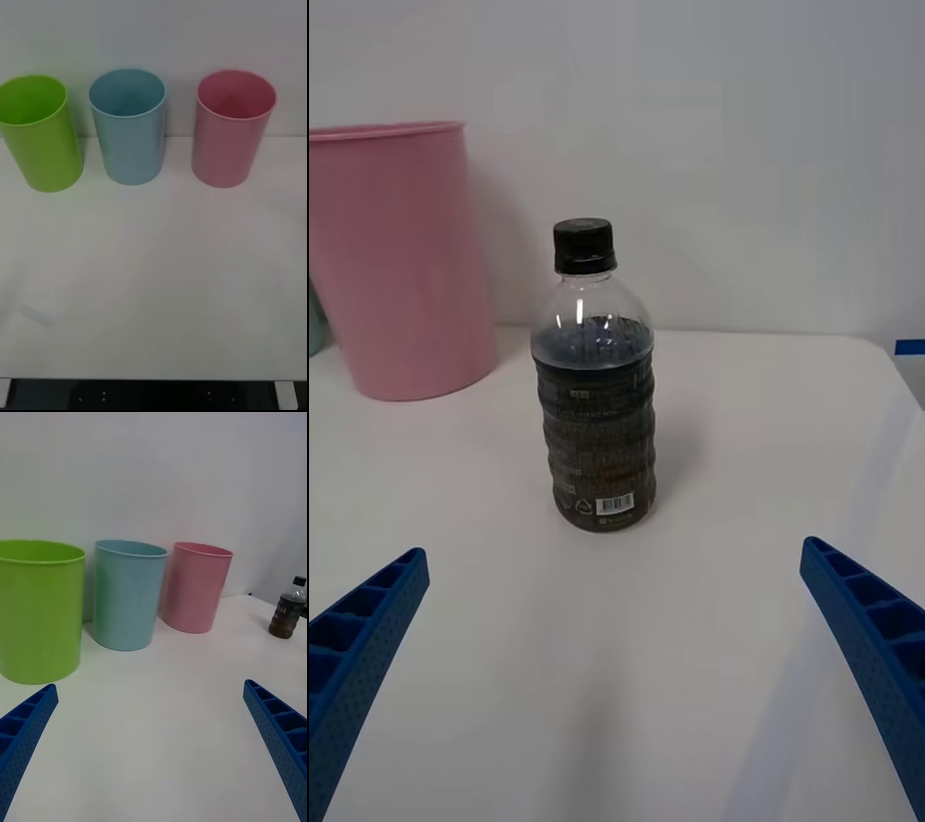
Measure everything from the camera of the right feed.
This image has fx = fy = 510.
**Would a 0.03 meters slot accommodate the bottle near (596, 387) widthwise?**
No

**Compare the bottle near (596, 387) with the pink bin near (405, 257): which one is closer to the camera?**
The bottle

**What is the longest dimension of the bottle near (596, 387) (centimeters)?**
18.5 centimeters

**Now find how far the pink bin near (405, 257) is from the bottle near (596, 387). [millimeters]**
248 millimeters

